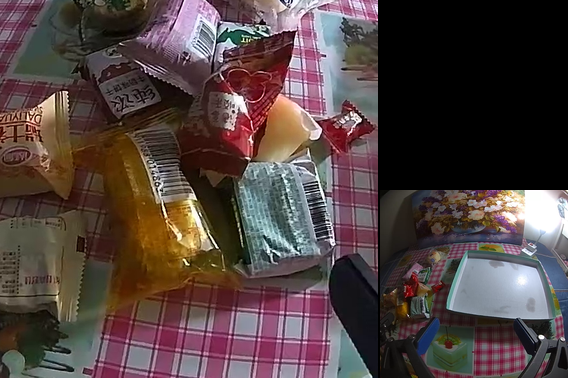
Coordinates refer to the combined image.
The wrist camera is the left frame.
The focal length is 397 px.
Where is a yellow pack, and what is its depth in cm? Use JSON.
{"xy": [162, 210], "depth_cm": 18.3}
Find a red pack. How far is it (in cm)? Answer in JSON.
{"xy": [239, 101], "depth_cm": 19.5}
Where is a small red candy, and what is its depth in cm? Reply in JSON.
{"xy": [347, 124], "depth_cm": 24.1}
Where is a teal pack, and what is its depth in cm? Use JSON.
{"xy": [281, 216], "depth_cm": 19.8}
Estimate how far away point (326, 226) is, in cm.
19.4
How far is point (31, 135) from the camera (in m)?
0.219
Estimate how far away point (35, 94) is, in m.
0.284
